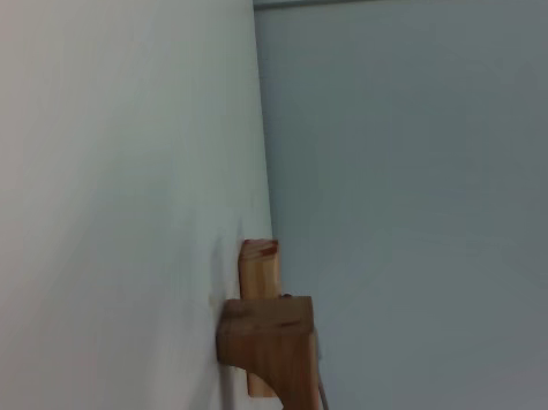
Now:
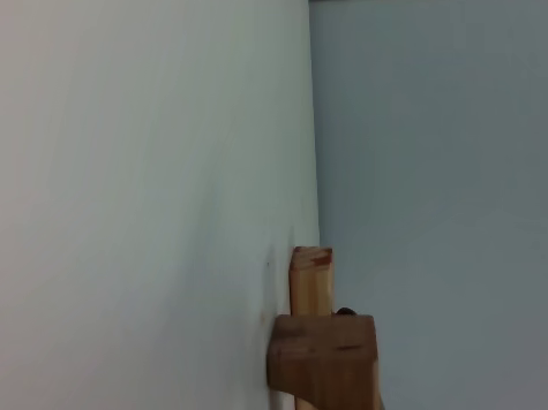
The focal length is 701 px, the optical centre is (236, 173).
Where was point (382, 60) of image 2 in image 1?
[325, 64]
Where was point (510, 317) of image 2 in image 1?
[452, 303]
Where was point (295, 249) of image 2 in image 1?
[244, 242]
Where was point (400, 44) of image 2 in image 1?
[341, 49]
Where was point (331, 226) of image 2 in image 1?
[283, 223]
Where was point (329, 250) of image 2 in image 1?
[275, 242]
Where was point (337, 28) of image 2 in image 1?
[282, 35]
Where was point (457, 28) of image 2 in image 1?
[393, 33]
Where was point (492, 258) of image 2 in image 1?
[432, 248]
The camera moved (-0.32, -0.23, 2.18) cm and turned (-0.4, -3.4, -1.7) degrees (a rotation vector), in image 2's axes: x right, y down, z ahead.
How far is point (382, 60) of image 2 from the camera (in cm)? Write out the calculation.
Match in image 1: (325, 64)
Lens distortion: small
Corrected for the turn = (325, 64) rotated by (0.4, 3.4, 1.7) degrees = (371, 61)
Disparity in x = 371 − 382 = -11 px
Pixels from centre = 371 − 236 = 135 px
Depth = (focal length × move right − pixels from centre × move ahead) ÷ disparity = (701 × (-0.32) − 135 × 2.18) ÷ (-11) = (-224.32 − 294.3) ÷ (-11) = -518.62 ÷ (-11) = 47.1 cm
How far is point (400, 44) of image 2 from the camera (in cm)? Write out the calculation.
Match in image 1: (341, 49)
Lens distortion: small
Corrected for the turn = (341, 49) rotated by (0.4, 3.4, 1.7) degrees = (388, 46)
Disparity in x = 388 − 400 = -12 px
Pixels from centre = 388 − 236 = 152 px
Depth = (focal length × move right − pixels from centre × move ahead) ÷ disparity = (701 × (-0.32) − 152 × 2.18) ÷ (-12) = (-224.32 − 331.36) ÷ (-12) = -555.68 ÷ (-12) = 46.3 cm
